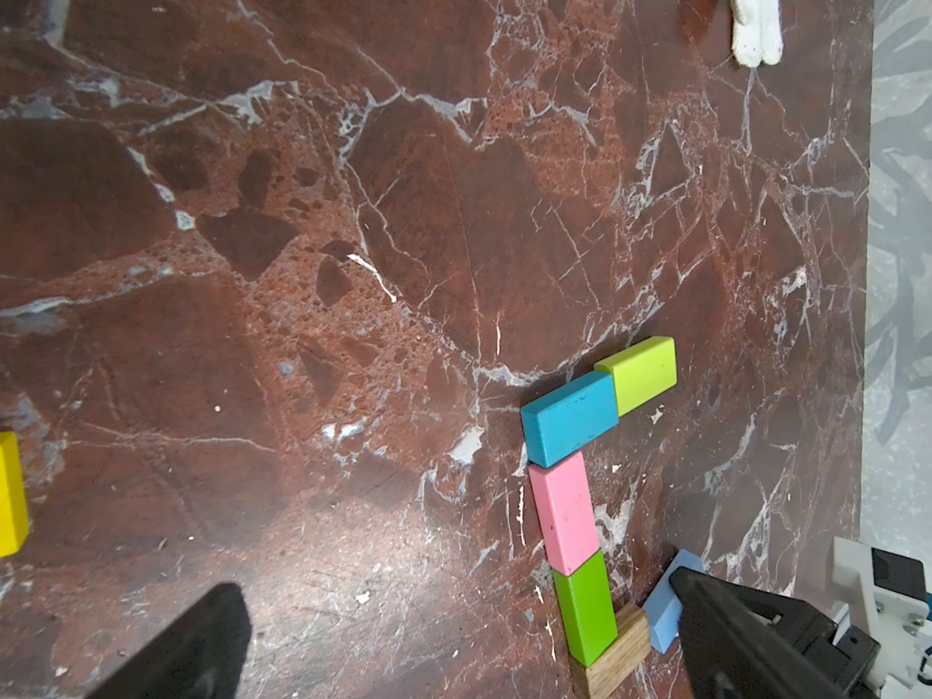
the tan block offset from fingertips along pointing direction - 0.107 meters
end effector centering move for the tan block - right by 0.089 meters; down by 0.201 meters
